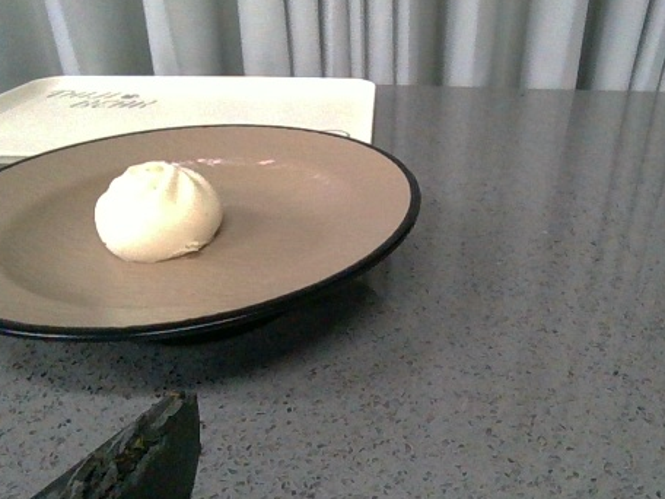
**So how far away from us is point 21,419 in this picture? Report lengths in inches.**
8.5 in

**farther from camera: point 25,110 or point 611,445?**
Point 25,110

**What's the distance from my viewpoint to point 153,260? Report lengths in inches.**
11.2 in

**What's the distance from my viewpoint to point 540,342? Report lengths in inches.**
9.7 in

